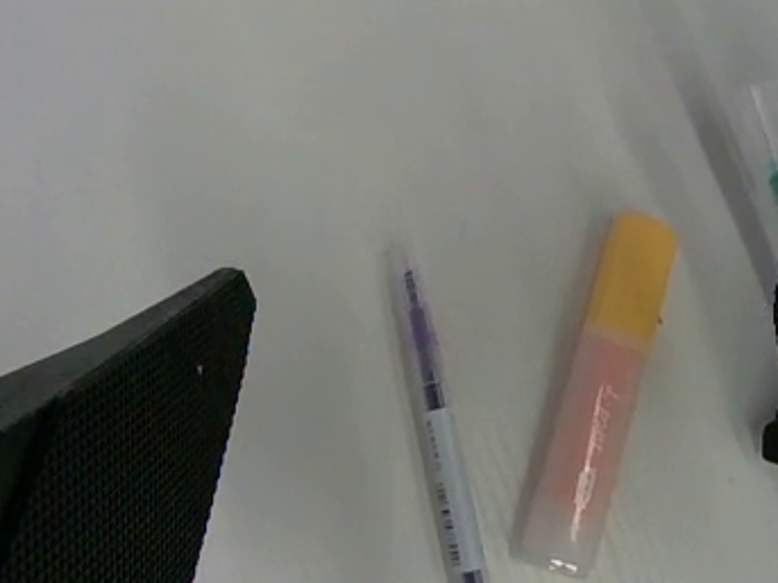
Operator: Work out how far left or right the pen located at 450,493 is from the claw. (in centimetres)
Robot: left by 1.8 cm
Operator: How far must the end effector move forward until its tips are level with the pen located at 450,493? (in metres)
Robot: 0.017 m
